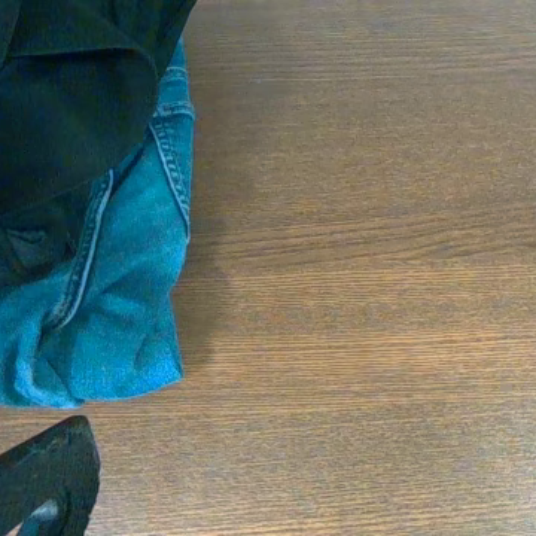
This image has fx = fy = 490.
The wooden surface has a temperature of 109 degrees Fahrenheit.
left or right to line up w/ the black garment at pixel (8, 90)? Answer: Left, as far as I can tell.
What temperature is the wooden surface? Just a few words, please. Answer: 109 degrees Fahrenheit
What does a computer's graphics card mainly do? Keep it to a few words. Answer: Renders images for display
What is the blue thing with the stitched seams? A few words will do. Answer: A folded denim garment
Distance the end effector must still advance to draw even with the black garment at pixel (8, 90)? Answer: I'd say 6.9 inches.
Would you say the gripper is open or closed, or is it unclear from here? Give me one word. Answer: Unclear
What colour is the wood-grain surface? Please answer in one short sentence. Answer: The wood-grain surface is brown.
